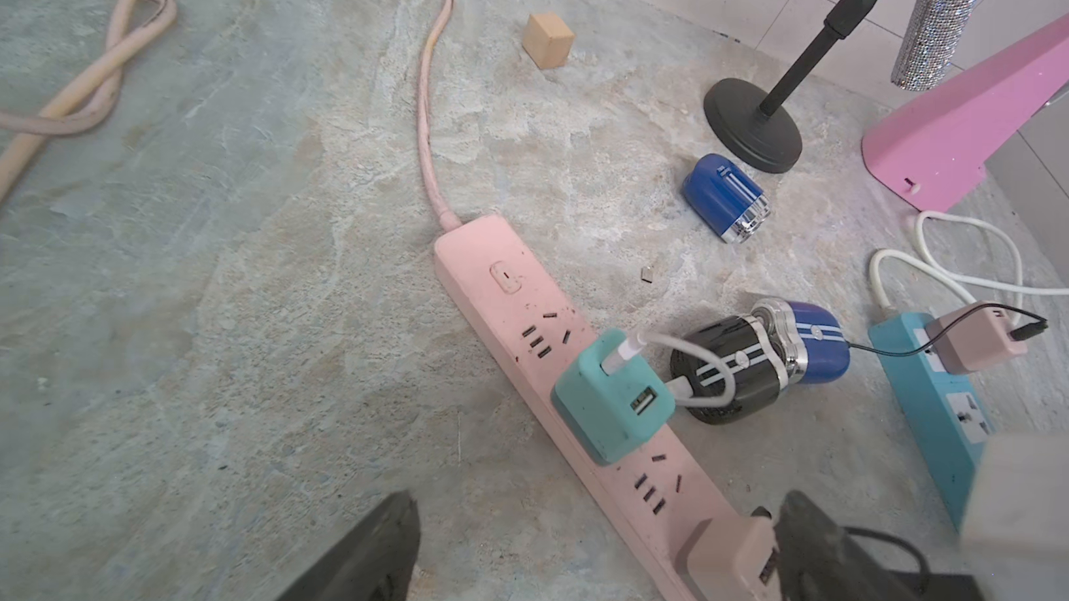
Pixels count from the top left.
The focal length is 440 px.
Input: Determine the physical width of the teal adapter at 613,409.
Output: ~4.7 cm
